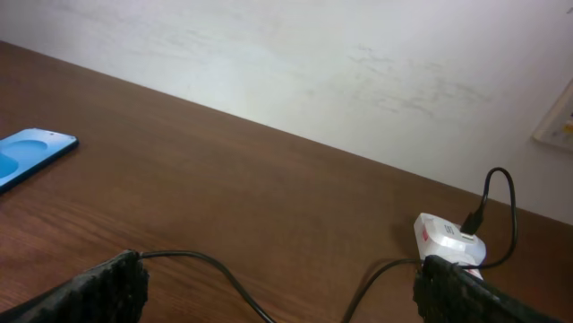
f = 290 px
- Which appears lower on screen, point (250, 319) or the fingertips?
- point (250, 319)
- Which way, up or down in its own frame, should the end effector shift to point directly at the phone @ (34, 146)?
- down
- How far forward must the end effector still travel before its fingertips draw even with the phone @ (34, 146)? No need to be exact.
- approx. 28 centimeters
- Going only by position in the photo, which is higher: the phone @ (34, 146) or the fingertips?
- the phone @ (34, 146)
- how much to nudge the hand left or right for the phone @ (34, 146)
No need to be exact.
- 33 centimeters left
